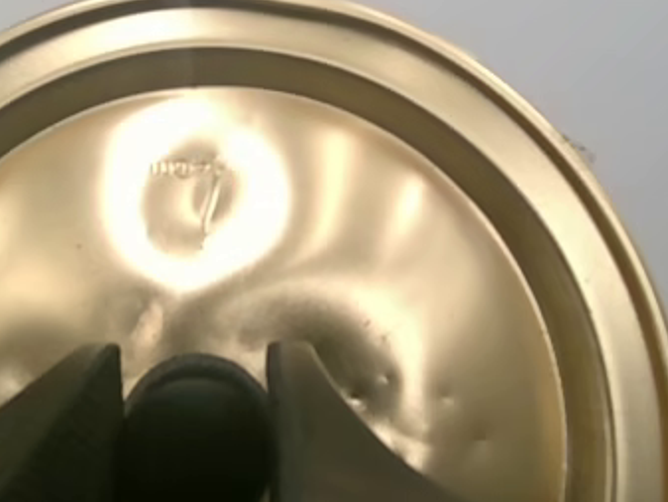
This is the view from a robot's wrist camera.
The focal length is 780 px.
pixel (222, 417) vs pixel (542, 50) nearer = pixel (222, 417)
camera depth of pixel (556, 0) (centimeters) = 29.8
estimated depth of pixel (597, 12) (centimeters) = 29.8
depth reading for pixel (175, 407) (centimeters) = 12.3
